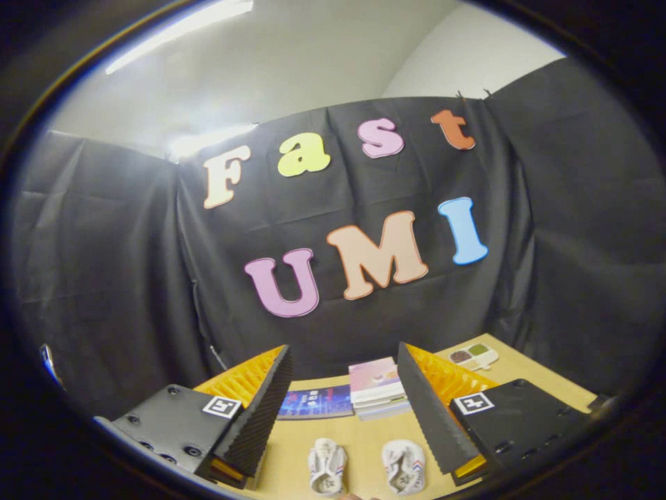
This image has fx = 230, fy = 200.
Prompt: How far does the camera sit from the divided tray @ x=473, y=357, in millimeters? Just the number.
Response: 606

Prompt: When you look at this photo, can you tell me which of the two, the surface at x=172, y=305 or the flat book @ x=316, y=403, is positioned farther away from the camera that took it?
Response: surface at x=172, y=305

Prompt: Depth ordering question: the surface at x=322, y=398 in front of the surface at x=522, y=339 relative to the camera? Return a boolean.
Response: true

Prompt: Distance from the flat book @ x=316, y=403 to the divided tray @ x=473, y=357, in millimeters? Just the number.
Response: 575

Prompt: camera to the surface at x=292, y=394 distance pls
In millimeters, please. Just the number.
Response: 656

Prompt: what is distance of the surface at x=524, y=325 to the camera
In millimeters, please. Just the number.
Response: 760

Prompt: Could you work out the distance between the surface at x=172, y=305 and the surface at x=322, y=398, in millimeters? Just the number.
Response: 765

